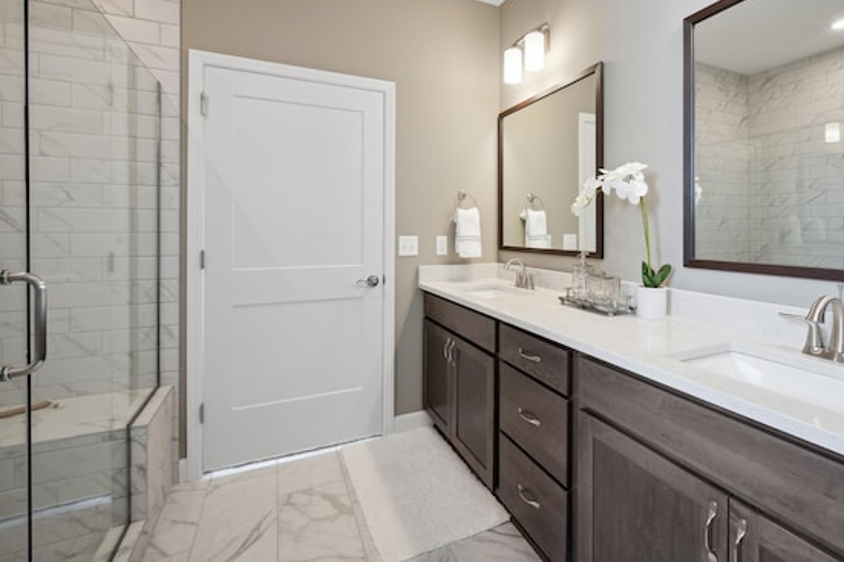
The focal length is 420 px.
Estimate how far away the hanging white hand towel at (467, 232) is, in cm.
250.4
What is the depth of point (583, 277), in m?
1.876
